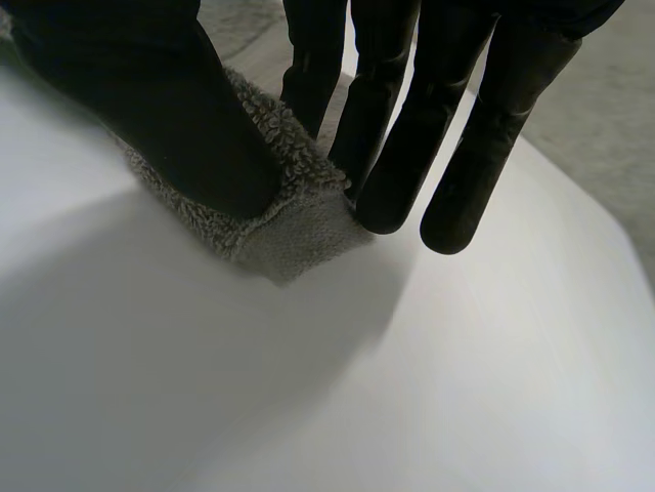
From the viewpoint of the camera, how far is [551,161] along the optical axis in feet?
1.853

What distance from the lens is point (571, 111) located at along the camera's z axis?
53.2 centimetres

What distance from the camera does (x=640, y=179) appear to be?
533 millimetres

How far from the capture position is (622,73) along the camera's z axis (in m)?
0.494

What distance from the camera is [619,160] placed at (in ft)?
1.749

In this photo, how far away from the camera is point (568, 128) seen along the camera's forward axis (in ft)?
1.779

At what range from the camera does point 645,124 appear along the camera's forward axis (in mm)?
506

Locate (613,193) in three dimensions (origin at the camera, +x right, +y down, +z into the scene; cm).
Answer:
(40.0, -6.8, 55.2)

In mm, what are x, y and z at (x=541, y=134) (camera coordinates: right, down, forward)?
(304, -150, 558)

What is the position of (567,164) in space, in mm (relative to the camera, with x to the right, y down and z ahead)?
(342, -110, 561)

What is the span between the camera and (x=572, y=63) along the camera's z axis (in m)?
0.511

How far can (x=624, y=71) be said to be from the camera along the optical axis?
0.493m
